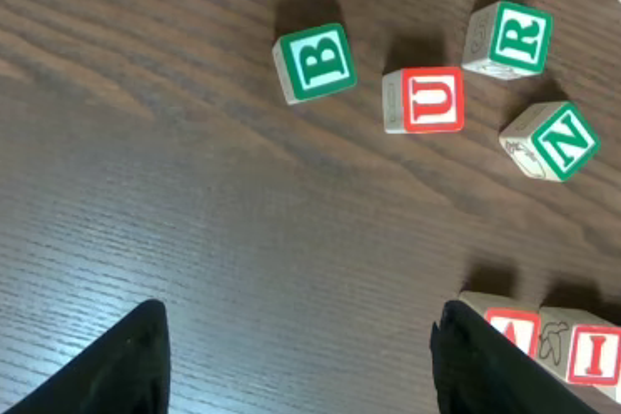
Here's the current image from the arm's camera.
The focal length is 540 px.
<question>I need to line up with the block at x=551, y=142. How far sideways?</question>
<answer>right by 12.4 centimeters</answer>
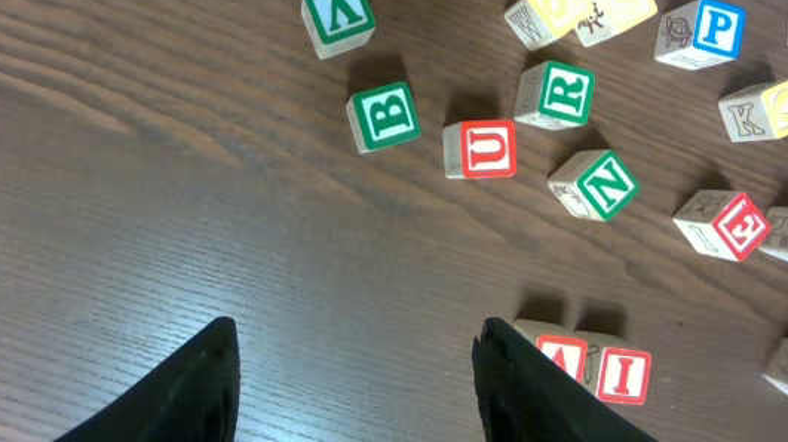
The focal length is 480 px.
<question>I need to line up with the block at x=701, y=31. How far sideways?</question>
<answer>right by 19.9 centimeters</answer>
